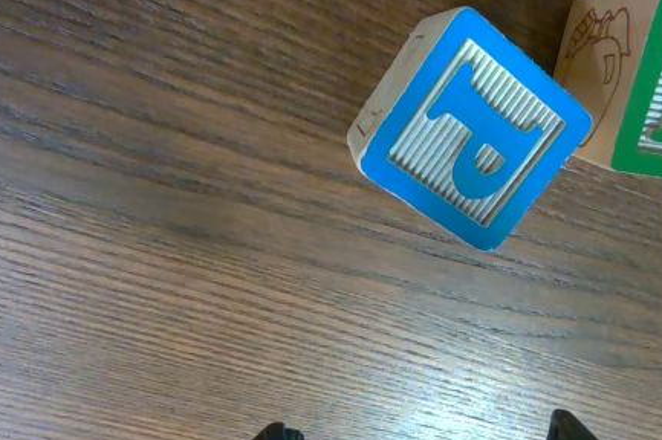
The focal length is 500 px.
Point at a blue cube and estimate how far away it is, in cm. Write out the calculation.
Location: (468, 132)
Opposite edges: (407, 202), (523, 54)
Apparent size = √((523 − 407)² + (202 − 54)²) = 188 px
Actual size ≈ 2.9 cm
Distance = focal length × actual size ÷ apparent size = 500 × 2.9 ÷ 188 = 7.7 cm
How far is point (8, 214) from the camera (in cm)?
10.2
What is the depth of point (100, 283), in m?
0.111
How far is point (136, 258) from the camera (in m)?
0.110
